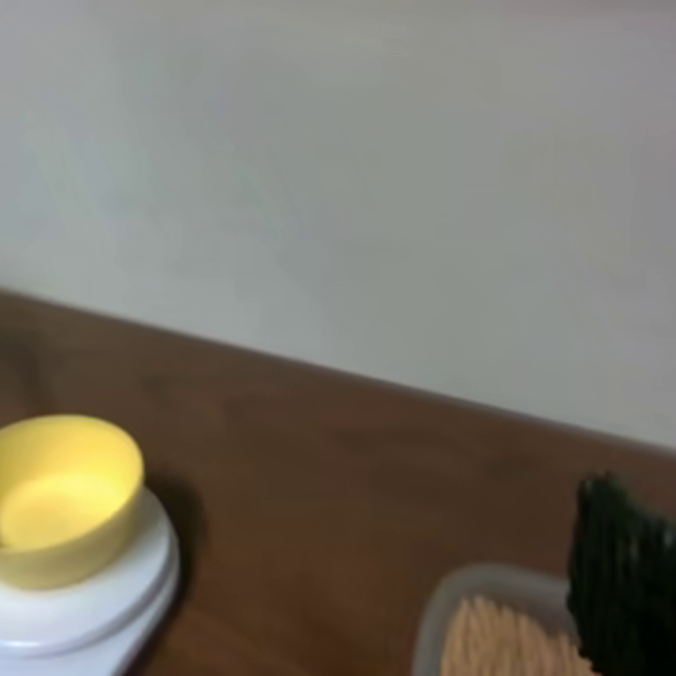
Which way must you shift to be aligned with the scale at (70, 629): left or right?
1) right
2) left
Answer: 2)
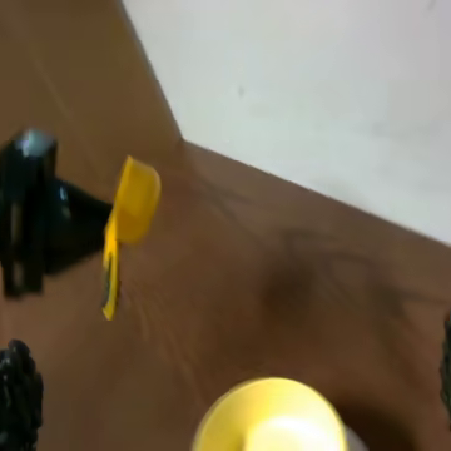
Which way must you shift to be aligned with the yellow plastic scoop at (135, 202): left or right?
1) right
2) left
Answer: 2)
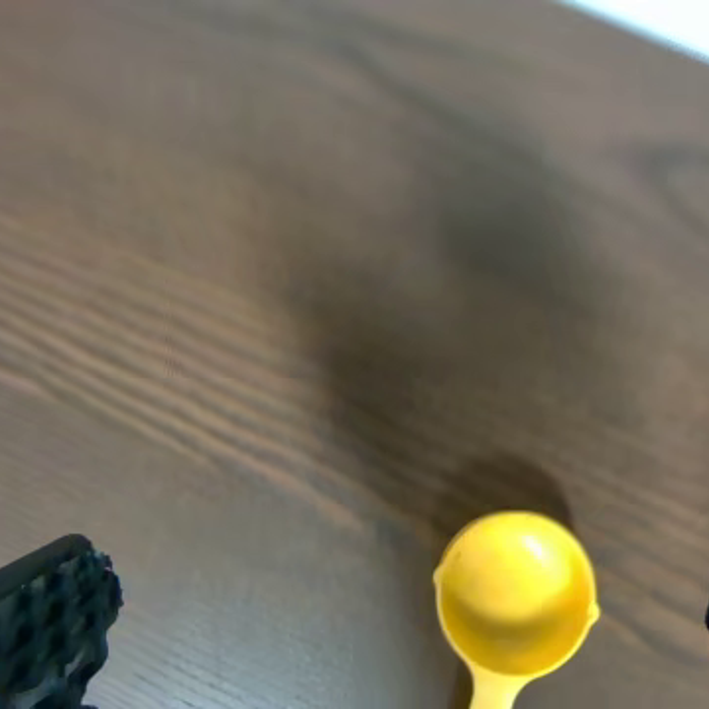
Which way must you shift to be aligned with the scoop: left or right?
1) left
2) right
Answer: 2)
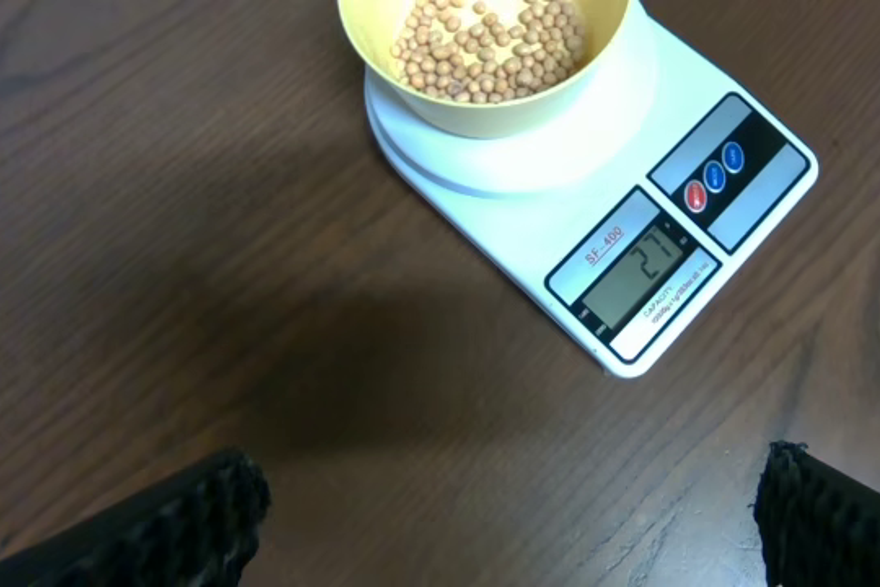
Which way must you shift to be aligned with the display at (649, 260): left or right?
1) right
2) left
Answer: 1)
